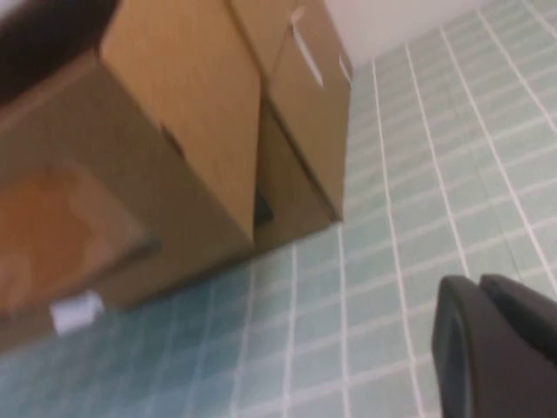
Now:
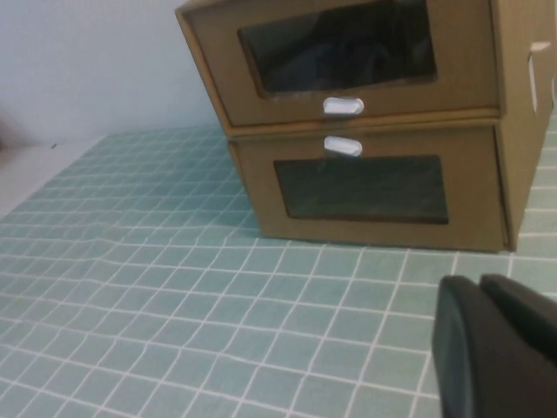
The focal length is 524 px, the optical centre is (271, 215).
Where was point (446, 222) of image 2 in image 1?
[272, 215]
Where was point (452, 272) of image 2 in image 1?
[293, 260]
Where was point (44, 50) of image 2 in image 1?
out of view
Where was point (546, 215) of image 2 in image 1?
[362, 180]
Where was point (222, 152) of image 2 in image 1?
hidden
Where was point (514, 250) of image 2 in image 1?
[341, 219]
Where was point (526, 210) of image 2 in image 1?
[345, 183]
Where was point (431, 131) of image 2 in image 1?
hidden
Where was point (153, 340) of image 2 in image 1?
out of view
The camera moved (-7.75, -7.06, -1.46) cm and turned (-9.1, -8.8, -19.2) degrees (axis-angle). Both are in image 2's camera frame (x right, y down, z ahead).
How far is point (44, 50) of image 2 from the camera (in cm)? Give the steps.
Same point in image 1: out of view, so can't triangulate
Estimated depth ≈ 114.6 cm
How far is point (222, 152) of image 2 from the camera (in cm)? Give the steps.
Same point in image 1: hidden, so can't triangulate
Estimated depth ≈ 92.6 cm
